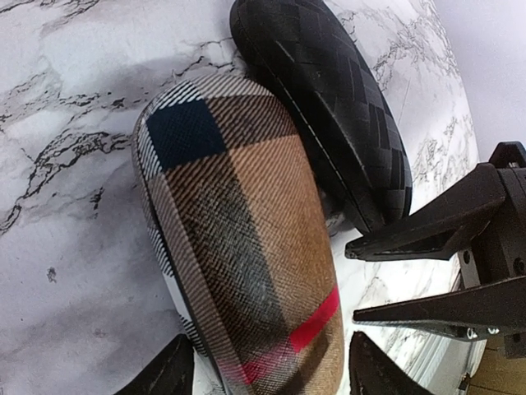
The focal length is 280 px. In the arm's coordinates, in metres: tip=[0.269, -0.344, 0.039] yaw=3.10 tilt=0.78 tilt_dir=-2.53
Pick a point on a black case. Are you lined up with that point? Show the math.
Black case: at (298, 51)
Spot straight below the gripper: (270, 347)
Gap right in the picture: about 0.012 m
Gap up in the picture: about 0.113 m
Picture right, in the arm's axes = (cos(yaw), sin(yaw)) = (cos(3.10), sin(3.10)) = (-0.999, 0.042)
Picture up, in the arm's axes = (-sin(yaw), cos(yaw)) = (-0.042, -0.999)
Move = gap right * picture right + gap up * picture up = 0.012 * (-0.999, 0.042) + 0.113 * (-0.042, -0.999) = (-0.017, -0.112) m
Target = tip + move = (0.269, -0.344) + (-0.017, -0.112) = (0.252, -0.456) m
Length of the move = sqrt((-0.017)^2 + (-0.112)^2) = 0.113 m
Lined up (within 0.02 m)? 0.113 >= 0.02, so no
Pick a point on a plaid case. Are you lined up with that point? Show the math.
Plaid case: at (238, 230)
Spot straight below the gripper: (270, 347)
Gap right in the picture: about -0.020 m
Gap up in the picture: about 0.045 m
Picture right, in the arm's axes = (cos(yaw), sin(yaw)) = (cos(3.10), sin(3.10)) = (-0.999, 0.042)
Picture up, in the arm's axes = (-sin(yaw), cos(yaw)) = (-0.042, -0.999)
Move = gap right * picture right + gap up * picture up = -0.020 * (-0.999, 0.042) + 0.045 * (-0.042, -0.999) = (0.018, -0.046) m
Target = tip + move = (0.269, -0.344) + (0.018, -0.046) = (0.287, -0.390) m
Length of the move = sqrt(0.018^2 + (-0.046)^2) = 0.049 m
Lined up (within 0.02 m)? 0.049 >= 0.02, so no
